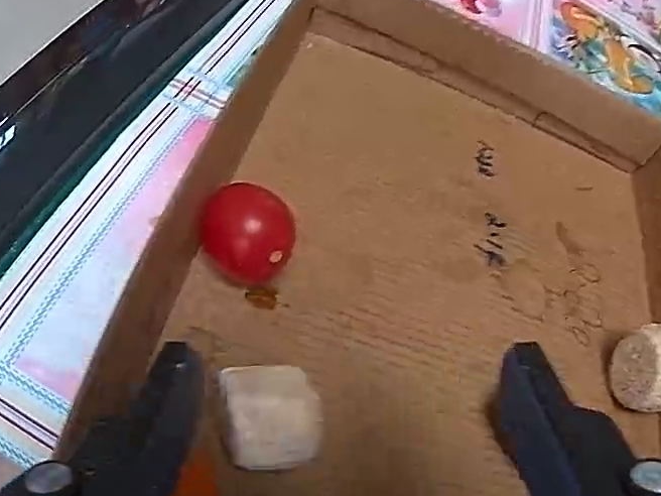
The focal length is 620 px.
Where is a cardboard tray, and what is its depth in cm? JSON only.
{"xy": [476, 197], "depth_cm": 26.2}
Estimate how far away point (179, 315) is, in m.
0.184
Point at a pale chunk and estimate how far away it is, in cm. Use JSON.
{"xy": [268, 405], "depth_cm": 15.0}
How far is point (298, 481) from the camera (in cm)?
16.3
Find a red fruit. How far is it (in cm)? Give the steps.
Location: (246, 228)
Opposite edges: (212, 196), (282, 266)
Apparent span = √((282 − 212)² + (266 − 196)²) = 99 px
Real span ≈ 3.0 cm
Distance from the camera = focal length × real span / apparent span = 620 × 3.0 / 99 = 18.8 cm
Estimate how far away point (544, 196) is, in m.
0.280
